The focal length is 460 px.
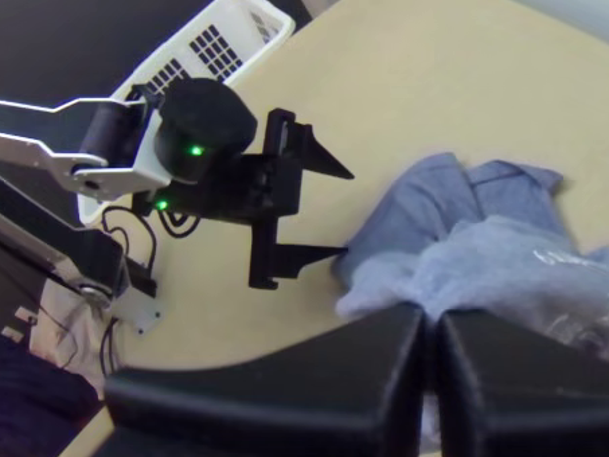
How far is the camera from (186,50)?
1.073 m

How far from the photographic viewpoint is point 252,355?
1.637 ft

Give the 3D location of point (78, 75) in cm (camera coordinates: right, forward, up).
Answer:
(-85.7, 147.7, 50.9)

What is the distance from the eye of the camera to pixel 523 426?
0.115ft

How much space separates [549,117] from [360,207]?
23.3cm

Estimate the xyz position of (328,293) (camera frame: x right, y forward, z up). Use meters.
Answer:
(0.024, 0.483, -0.068)

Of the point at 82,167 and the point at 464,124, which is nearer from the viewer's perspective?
the point at 82,167

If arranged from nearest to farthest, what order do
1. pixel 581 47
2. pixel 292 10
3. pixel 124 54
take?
pixel 581 47
pixel 124 54
pixel 292 10

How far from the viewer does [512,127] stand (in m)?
0.456

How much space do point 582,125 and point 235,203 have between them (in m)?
0.356

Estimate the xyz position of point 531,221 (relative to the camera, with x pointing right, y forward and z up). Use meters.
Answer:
(0.209, 0.392, 0.005)

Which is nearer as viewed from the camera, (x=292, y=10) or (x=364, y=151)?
(x=364, y=151)

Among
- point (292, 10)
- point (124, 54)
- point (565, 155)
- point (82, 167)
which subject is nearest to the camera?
point (82, 167)

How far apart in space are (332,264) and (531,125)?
0.264 metres

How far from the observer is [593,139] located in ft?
1.304

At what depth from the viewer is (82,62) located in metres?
1.458

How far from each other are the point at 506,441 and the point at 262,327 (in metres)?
0.487

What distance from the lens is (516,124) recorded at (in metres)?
0.456

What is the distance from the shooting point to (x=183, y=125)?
11.31 inches

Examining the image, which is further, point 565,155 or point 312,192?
point 312,192

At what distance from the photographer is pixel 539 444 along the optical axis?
0.035 metres

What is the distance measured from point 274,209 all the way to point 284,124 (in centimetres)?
8.2

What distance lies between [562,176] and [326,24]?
51.1cm
